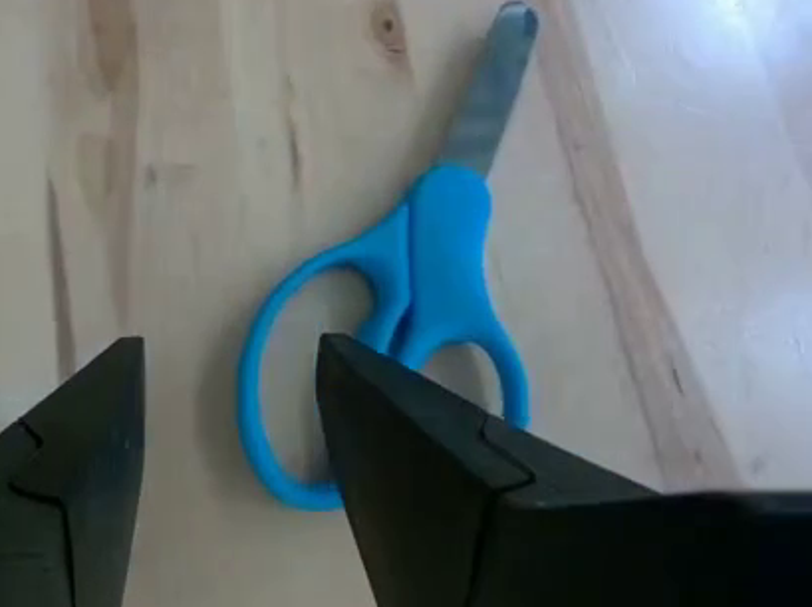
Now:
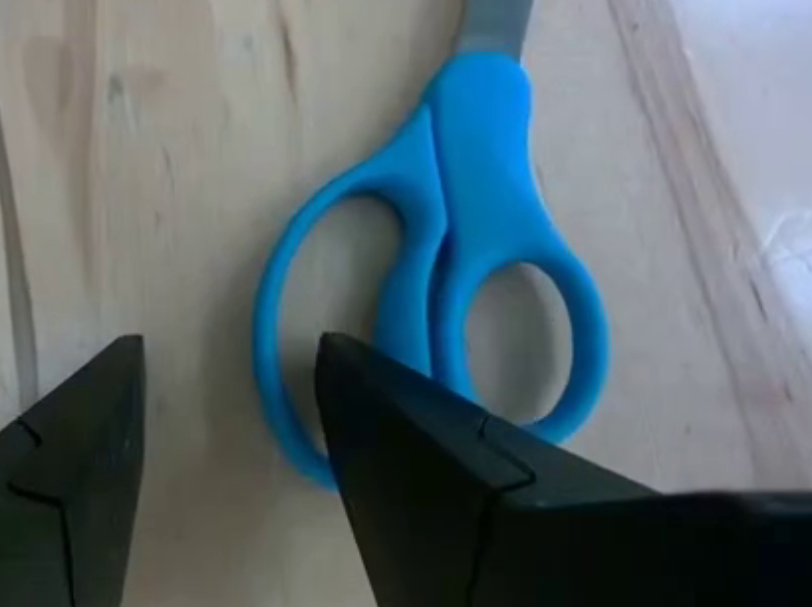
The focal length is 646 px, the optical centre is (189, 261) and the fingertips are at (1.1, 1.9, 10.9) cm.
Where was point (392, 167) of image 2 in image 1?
[371, 248]
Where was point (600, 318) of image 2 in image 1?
[526, 394]
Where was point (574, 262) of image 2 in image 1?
[510, 346]
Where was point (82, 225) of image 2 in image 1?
[118, 289]
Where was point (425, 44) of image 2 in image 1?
[410, 154]
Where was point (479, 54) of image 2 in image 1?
[454, 166]
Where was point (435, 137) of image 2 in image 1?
[409, 229]
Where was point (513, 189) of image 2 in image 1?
[466, 279]
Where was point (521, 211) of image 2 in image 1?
[470, 298]
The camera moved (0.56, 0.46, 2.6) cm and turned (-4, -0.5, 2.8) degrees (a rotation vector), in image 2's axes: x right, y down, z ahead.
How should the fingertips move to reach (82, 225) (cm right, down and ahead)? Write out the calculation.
Same point in image 1: (118, 289)
Lens distortion: small
With the camera's turn undone = (118, 289) rotated by (4, 0.5, -2.8) degrees = (124, 247)
Disparity in x = 124 - 82 = 42 px
Pixels from centre = 124 - 189 = -65 px
Depth = (focal length * move right - pixels from centre * move ahead) / disparity = (646 * 0.56 - (-65) * 2.6) / 42 = (361.76 - (-169)) / 42 = 530.76 / 42 = 12.6 cm
Right of the camera = (x - centre x) * depth / focal length = (82 - 189) * 12.6 / 646 = -2.1 cm
Down from the camera = (y - centre y) * depth / focal length = (225 - 261) * 12.6 / 646 = -0.7 cm
From the fingertips = (right, down, depth) - fingertips = (-2.1, -0.7, 12.6) - (1.1, 1.9, 10.9) = (-3.2, -2.6, 1.7) cm
Would closing now pinch that exact spot? no
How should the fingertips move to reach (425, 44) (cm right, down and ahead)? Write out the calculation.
Same point in image 1: (410, 154)
Lens distortion: small
With the camera's turn undone = (410, 154) rotated by (4, 0.5, -2.8) degrees = (413, 96)
Disparity in y = 96 - 44 = 52 px
Pixels from centre = 96 - 261 = -165 px
Depth = (focal length * move down - pixels from centre * move ahead) / disparity = (646 * 0.46 - (-165) * 2.6) / 52 = (297.16 - (-429)) / 52 = 726.16 / 52 = 14.0 cm
Right of the camera = (x - centre x) * depth / focal length = (425 - 189) * 14.0 / 646 = 5.1 cm
Down from the camera = (y - centre y) * depth / focal length = (44 - 261) * 14.0 / 646 = -4.7 cm
From the fingertips = (right, down, depth) - fingertips = (5.1, -4.7, 14.0) - (1.1, 1.9, 10.9) = (4.0, -6.6, 3.1) cm
Would closing now pinch that exact spot? no
